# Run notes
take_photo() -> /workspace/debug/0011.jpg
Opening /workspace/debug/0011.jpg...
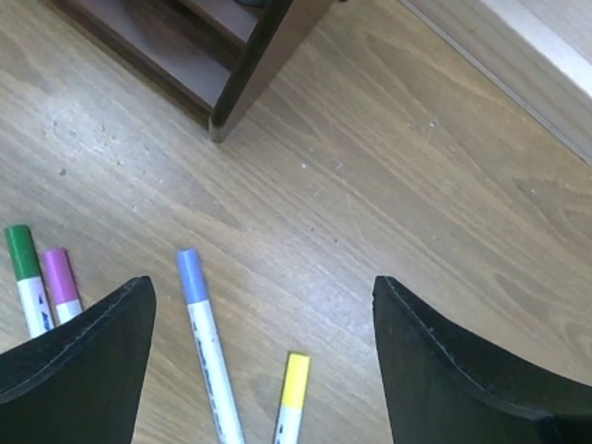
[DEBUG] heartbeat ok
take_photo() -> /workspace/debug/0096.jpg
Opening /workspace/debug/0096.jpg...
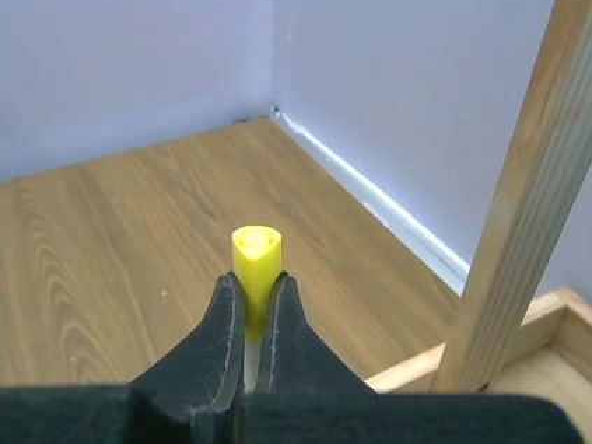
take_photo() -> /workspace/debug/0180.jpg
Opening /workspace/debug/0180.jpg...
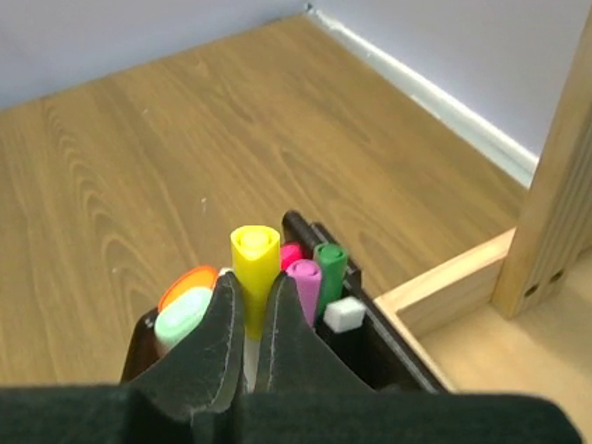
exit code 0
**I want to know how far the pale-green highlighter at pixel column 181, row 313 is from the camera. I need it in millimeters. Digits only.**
180

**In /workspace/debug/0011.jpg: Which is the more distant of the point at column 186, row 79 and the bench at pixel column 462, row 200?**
bench at pixel column 462, row 200

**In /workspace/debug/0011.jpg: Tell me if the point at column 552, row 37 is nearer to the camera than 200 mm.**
No.

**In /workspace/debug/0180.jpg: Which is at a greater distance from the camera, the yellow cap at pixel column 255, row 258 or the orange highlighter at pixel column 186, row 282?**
orange highlighter

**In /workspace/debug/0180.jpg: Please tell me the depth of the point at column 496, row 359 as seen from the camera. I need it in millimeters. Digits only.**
338

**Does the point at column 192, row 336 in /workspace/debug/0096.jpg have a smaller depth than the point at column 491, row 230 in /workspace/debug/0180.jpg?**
Yes.

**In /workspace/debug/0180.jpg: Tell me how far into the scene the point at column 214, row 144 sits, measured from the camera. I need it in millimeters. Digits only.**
511

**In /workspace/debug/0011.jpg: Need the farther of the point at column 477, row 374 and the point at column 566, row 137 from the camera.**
point at column 566, row 137

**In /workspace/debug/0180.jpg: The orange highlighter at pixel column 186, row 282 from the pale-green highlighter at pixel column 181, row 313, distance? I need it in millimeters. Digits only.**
24

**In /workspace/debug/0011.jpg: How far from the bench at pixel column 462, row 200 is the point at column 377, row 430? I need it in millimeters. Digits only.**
152

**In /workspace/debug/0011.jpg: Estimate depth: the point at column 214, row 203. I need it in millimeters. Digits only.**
326

